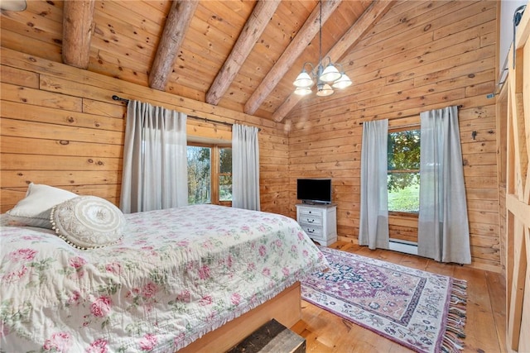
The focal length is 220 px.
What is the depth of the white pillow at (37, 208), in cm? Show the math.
Edge pixels: (6, 218), (78, 195)
Real size ≈ 41.1 cm
Size in the image = √((78 - 6)² + (218 - 195)²) = 76 px
Distance = focal length × real size / size in the image = 220 × 41.1 / 76 = 119.0 cm
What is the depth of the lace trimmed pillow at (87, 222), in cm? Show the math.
Edge pixels: (50, 221), (125, 221)
Real size ≈ 38.4 cm
Size in the image = 125 - 50 = 75 px
Distance = focal length × real size / size in the image = 220 × 38.4 / 75 = 112.6 cm
